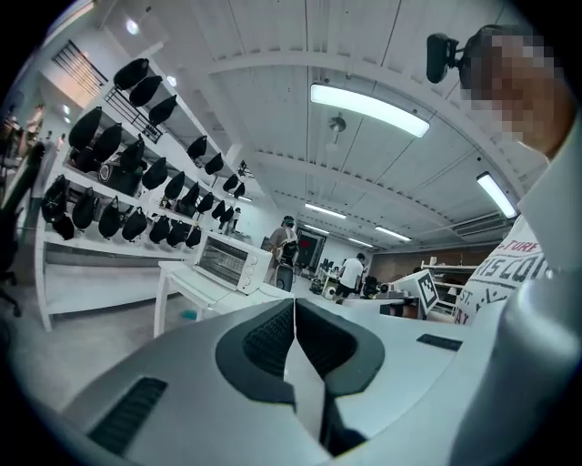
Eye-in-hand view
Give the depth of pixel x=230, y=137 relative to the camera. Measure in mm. 2189 mm
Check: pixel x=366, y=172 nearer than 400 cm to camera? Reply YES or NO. YES
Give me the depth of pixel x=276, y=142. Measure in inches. 92.5 in
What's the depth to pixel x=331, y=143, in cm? 163.5 cm
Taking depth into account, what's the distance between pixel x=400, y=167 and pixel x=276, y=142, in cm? 223.9 cm
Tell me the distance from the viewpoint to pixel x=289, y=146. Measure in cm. 235.3 cm
